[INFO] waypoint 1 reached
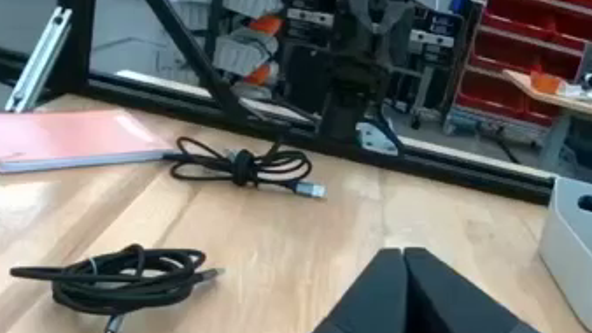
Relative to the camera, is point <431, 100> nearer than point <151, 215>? No.
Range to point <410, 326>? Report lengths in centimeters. About 8 centimetres.
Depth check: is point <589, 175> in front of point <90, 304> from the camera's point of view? No.
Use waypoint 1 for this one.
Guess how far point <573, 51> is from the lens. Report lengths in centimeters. About 386 centimetres.
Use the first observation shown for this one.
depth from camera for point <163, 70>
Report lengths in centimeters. About 275 centimetres.
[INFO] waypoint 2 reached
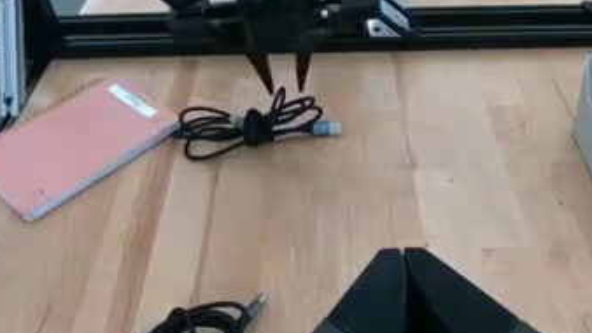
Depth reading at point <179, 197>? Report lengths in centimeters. About 52 centimetres.
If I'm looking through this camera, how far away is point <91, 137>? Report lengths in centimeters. About 58 centimetres.
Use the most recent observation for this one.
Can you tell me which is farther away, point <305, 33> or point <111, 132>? Point <111, 132>.
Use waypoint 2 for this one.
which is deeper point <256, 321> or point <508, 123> Point <508, 123>.
